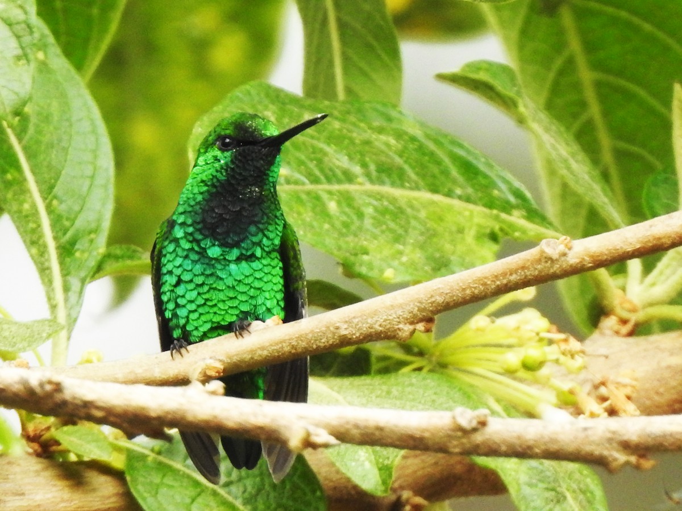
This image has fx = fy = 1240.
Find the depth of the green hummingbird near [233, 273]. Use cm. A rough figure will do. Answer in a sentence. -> In this image, the depth of the green hummingbird near [233, 273] is roughly 25 cm.
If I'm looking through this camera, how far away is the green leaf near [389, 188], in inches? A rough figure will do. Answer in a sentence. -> Seen from the camera, the green leaf near [389, 188] lies at a depth of 10 in.
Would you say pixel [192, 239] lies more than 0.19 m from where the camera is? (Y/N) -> Y
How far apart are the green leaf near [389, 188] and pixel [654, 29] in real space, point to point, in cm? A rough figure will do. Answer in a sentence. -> Taking depth into account, the green leaf near [389, 188] and pixel [654, 29] are 9 cm apart.
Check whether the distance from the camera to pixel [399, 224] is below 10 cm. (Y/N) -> N
